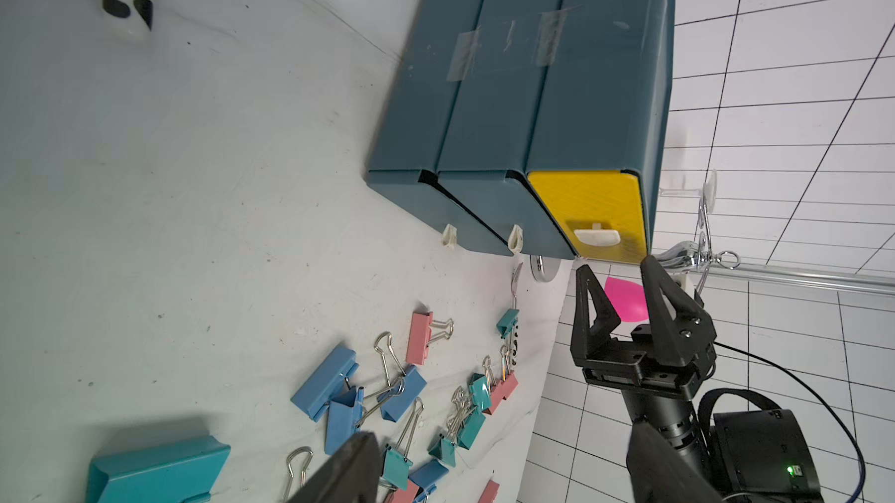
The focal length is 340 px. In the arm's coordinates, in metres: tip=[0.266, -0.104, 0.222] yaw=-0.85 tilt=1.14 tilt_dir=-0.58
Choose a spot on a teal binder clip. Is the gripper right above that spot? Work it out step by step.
Teal binder clip: at (144, 483)
Going straight down, the gripper lands at: (151, 315)
Gap right in the picture ≈ -0.022 m
Gap up in the picture ≈ -0.074 m
Picture right, in the arm's axes = (cos(yaw), sin(yaw)) = (cos(-0.85), sin(-0.85)) = (0.660, -0.751)
Picture up, in the arm's axes = (-sin(yaw), cos(yaw)) = (0.751, 0.660)
Move = gap right * picture right + gap up * picture up = -0.022 * (0.660, -0.751) + (-0.074) * (0.751, 0.660) = (-0.070, -0.032) m
New position = tip + move = (0.266, -0.104) + (-0.070, -0.032) = (0.196, -0.136) m
Distance to move = sqrt((-0.070)^2 + (-0.032)^2) = 0.077 m
Lined up (within 0.02 m)? 0.077 >= 0.02, so no
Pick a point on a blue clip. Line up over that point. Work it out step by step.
Blue clip: at (323, 384)
Going straight down, the gripper lands at: (151, 315)
Gap right in the picture ≈ 0.082 m
Gap up in the picture ≈ -0.083 m
Picture right, in the arm's axes = (cos(yaw), sin(yaw)) = (cos(-0.85), sin(-0.85)) = (0.660, -0.751)
Picture up, in the arm's axes = (-sin(yaw), cos(yaw)) = (0.751, 0.660)
Move = gap right * picture right + gap up * picture up = 0.082 * (0.660, -0.751) + (-0.083) * (0.751, 0.660) = (-0.008, -0.116) m
New position = tip + move = (0.266, -0.104) + (-0.008, -0.116) = (0.258, -0.220) m
Distance to move = sqrt((-0.008)^2 + (-0.116)^2) = 0.116 m
Lined up already (within 0.02 m)? 0.116 >= 0.02, so no
